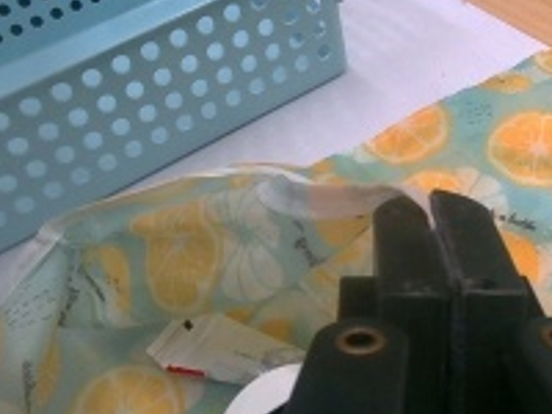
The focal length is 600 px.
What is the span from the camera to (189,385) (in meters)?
0.236

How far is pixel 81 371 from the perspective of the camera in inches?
9.48

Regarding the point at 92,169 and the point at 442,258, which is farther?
the point at 92,169

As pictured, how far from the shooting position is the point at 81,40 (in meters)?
0.469

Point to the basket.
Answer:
[67,59]

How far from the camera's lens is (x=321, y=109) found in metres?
0.350

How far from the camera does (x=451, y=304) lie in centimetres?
7.8

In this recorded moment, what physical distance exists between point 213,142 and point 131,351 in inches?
5.69

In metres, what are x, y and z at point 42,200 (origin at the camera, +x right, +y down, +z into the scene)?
(-0.115, -0.003, 0.325)

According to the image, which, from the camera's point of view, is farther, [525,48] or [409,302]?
[525,48]

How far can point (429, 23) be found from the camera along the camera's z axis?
382 millimetres

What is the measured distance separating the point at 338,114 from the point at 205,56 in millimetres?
80

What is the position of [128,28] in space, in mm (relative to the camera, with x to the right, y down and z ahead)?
(-106, -132, 465)

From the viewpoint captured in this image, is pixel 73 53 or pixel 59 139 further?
pixel 73 53

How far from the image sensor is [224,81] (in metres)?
0.330

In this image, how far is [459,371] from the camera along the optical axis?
78mm

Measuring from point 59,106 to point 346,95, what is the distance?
0.153 meters

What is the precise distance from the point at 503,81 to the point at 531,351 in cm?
27.9
